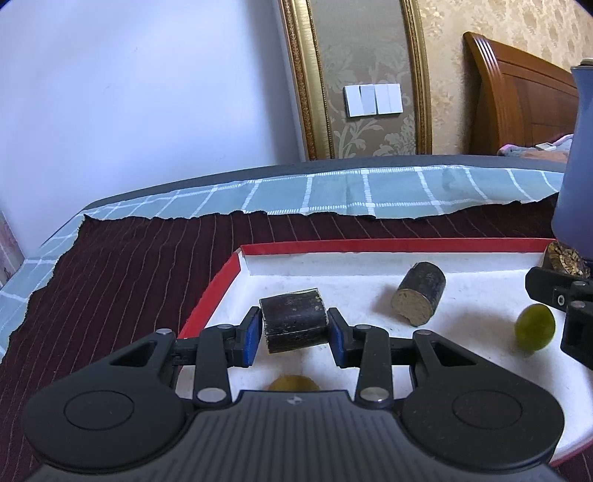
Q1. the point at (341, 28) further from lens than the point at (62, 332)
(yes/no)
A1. yes

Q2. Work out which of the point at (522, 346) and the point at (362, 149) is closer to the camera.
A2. The point at (522, 346), I think.

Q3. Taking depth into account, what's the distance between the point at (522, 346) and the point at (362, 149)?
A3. It comes to 0.71 metres.

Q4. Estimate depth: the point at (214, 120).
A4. Around 0.73 metres.

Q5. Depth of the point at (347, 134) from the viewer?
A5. It's about 0.72 metres away.

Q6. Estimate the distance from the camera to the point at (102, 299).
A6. It's 0.27 metres away.

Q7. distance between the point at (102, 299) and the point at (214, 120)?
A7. About 0.63 metres.

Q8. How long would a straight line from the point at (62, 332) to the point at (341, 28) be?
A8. Roughly 0.85 metres in a straight line.

